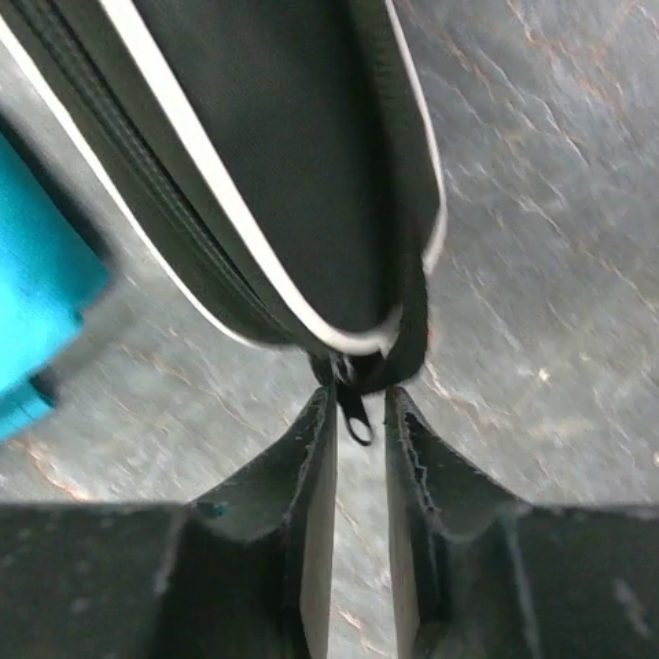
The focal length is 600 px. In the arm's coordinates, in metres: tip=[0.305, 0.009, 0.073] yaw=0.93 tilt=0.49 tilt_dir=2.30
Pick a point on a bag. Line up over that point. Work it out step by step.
Bag: pixel (243, 103)
Spot straight below the gripper: (343, 306)
Offset right in the picture ~ -0.022 m
Offset up in the picture ~ 0.071 m
Picture right, in the arm's axes = (cos(yaw), sin(yaw)) = (cos(0.93), sin(0.93)) = (0.598, 0.802)
Picture up, in the arm's axes = (-sin(yaw), cos(yaw)) = (-0.802, 0.598)
Move = offset right * picture right + offset up * picture up = -0.022 * (0.598, 0.802) + 0.071 * (-0.802, 0.598) = (-0.070, 0.025) m
Target = tip + move = (0.305, 0.009) + (-0.070, 0.025) = (0.235, 0.034) m
Distance to move = sqrt((-0.070)**2 + 0.025**2) = 0.074 m
Lined up already (within 0.02 m)? 0.074 >= 0.02, so no
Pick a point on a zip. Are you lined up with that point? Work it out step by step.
Zip: pixel (106, 109)
Spot straight below the gripper: (343, 306)
Offset right in the picture ~ -0.041 m
Offset up in the picture ~ 0.070 m
Picture right, in the arm's axes = (cos(yaw), sin(yaw)) = (cos(0.93), sin(0.93)) = (0.598, 0.802)
Picture up, in the arm's axes = (-sin(yaw), cos(yaw)) = (-0.802, 0.598)
Move = offset right * picture right + offset up * picture up = -0.041 * (0.598, 0.802) + 0.070 * (-0.802, 0.598) = (-0.081, 0.009) m
Target = tip + move = (0.305, 0.009) + (-0.081, 0.009) = (0.224, 0.018) m
Distance to move = sqrt((-0.081)**2 + 0.009**2) = 0.081 m
Lined up (within 0.02 m)? 0.081 >= 0.02, so no
